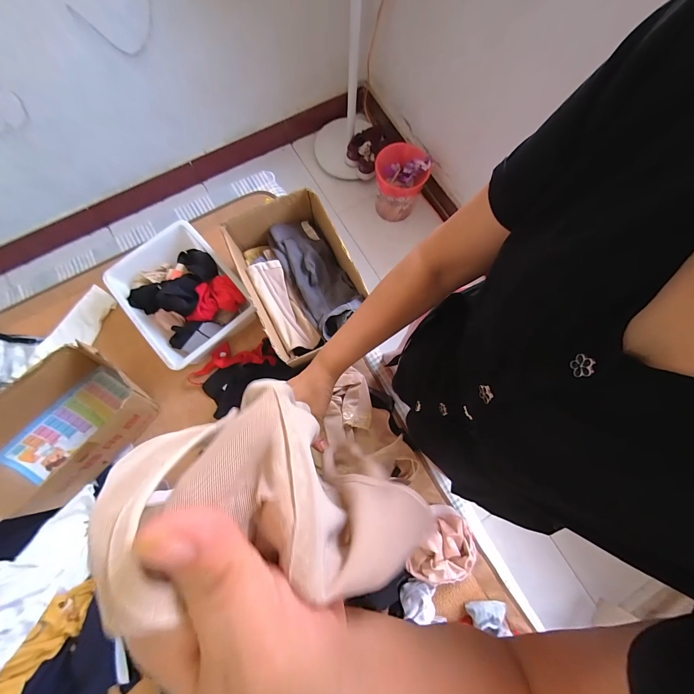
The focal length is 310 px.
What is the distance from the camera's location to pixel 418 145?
135.8 centimetres

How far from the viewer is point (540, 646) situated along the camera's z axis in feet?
0.727

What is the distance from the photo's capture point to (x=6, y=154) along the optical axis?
42.43 inches

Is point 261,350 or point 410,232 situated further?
point 410,232

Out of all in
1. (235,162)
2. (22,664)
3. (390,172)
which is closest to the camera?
(22,664)

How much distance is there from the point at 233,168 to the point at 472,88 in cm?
110.2

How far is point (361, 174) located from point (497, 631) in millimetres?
1691

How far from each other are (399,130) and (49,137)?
1.449 metres

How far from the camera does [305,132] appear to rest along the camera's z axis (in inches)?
59.46

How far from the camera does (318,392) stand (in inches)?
16.24

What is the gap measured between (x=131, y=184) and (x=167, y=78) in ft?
1.498

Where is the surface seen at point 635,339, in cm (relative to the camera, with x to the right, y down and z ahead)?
(18.5, -0.5, 19.6)

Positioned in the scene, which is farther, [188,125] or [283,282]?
[188,125]

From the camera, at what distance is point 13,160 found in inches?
43.34

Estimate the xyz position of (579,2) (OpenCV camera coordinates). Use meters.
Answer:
(0.575, -0.854, 0.757)

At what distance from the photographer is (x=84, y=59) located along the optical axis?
39.67 inches

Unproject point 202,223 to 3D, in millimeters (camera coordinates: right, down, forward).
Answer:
(-456, -389, 963)

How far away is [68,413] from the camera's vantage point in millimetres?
790

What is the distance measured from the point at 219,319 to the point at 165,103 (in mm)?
1154

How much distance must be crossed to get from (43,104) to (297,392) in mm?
1444

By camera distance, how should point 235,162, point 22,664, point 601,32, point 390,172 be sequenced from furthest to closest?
point 235,162
point 390,172
point 601,32
point 22,664

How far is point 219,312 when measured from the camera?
33.42 inches

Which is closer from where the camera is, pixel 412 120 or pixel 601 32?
pixel 601 32
